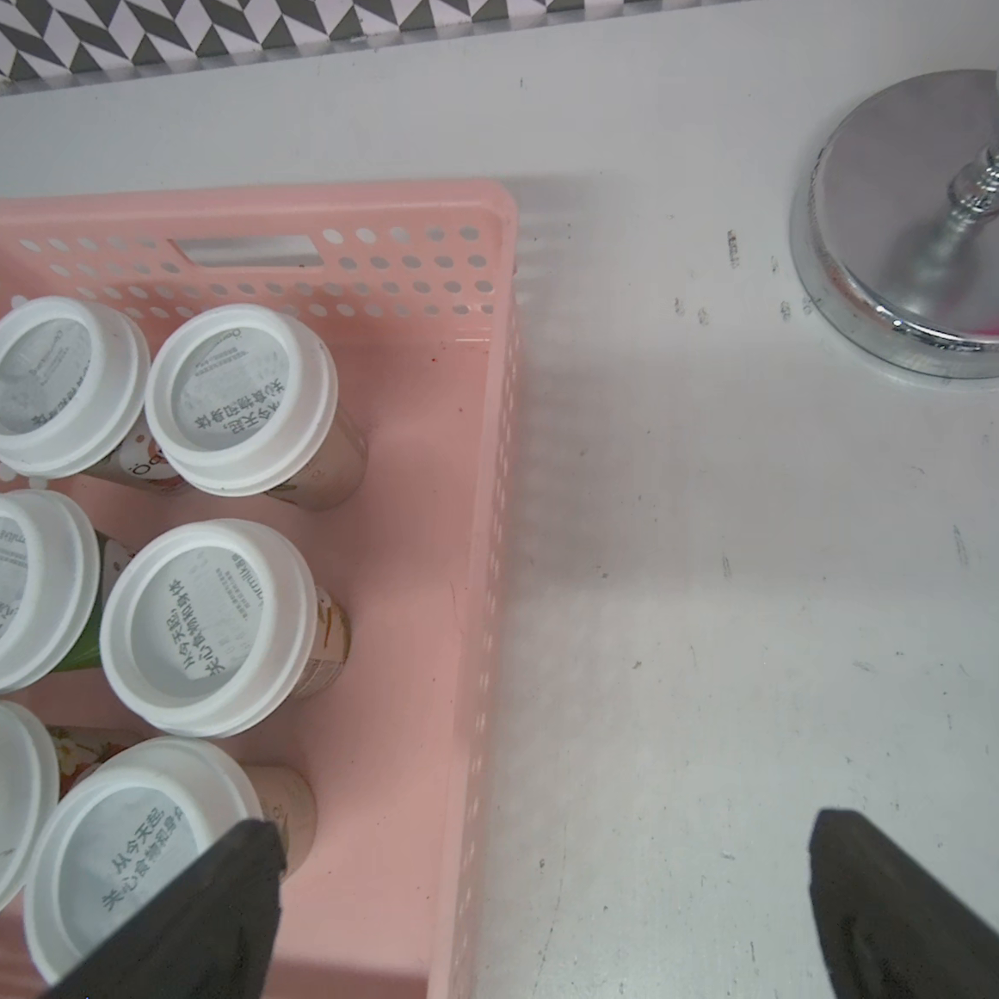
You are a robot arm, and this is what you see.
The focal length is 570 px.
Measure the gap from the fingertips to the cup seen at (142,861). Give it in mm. It measures 157 millimeters.
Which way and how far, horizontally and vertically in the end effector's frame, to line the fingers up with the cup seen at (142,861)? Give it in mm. It's 117 millimeters to the left and 89 millimeters down.
